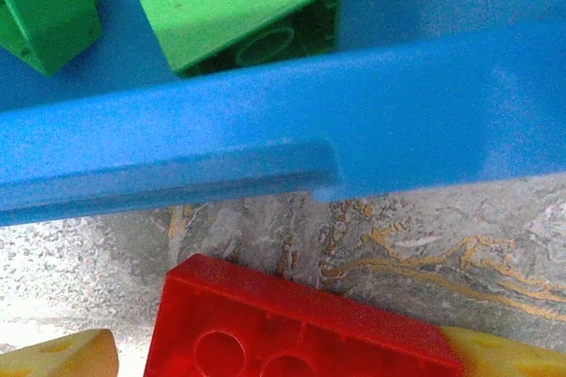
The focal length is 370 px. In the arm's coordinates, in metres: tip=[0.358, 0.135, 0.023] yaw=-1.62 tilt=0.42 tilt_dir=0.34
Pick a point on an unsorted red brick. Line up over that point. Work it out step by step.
Unsorted red brick: at (250, 305)
Going straight down, the gripper lands at: (272, 345)
Offset right in the image ≈ -0.003 m
Offset up in the image ≈ 0.015 m
Image right, in the arm's axes = (cos(yaw), sin(yaw)) = (cos(-1.62), sin(-1.62)) = (-0.049, -0.999)
Image up, in the arm's axes = (-sin(yaw), cos(yaw)) = (0.999, -0.049)
Move = offset right × image right + offset up × image up = -0.003 × (-0.049, -0.999) + 0.015 × (0.999, -0.049) = (0.015, 0.002) m
New position = tip + move = (0.358, 0.135) + (0.015, 0.002) = (0.373, 0.137) m
Length of the move = √(0.015² + 0.002²) = 0.015 m
Already lined up (within 0.02 m)? 0.015 < 0.02, so yes
